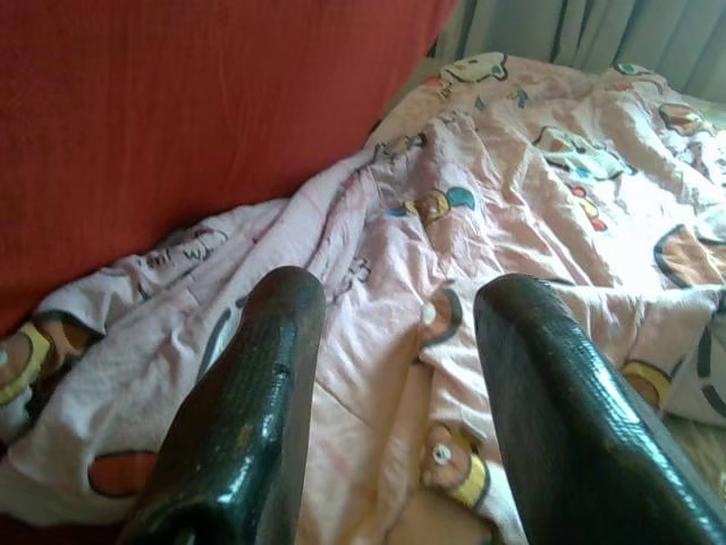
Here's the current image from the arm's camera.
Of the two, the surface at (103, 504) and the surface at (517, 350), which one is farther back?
the surface at (103, 504)
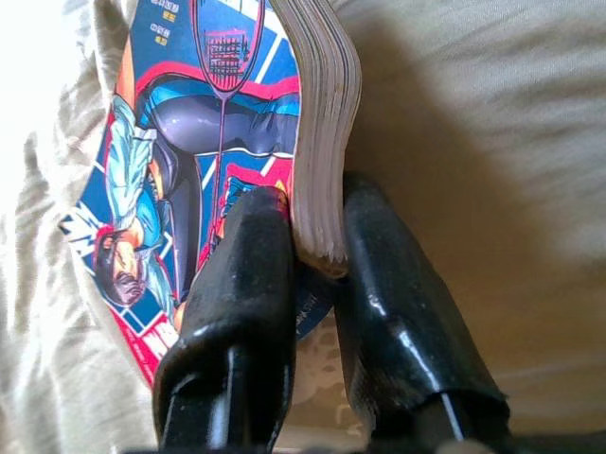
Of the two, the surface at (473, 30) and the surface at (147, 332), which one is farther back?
the surface at (147, 332)
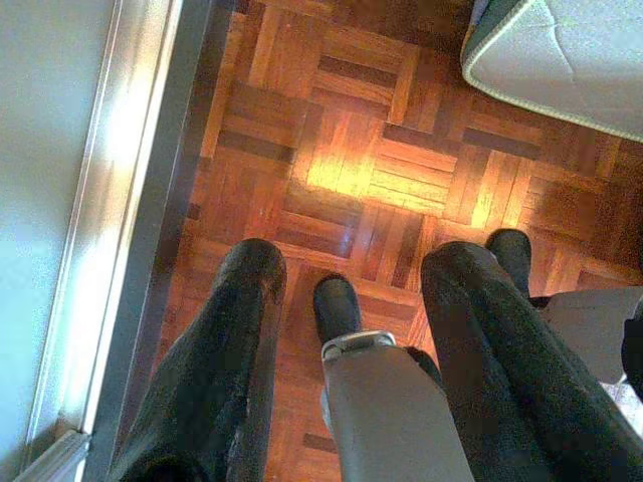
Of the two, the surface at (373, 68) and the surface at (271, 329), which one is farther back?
the surface at (373, 68)
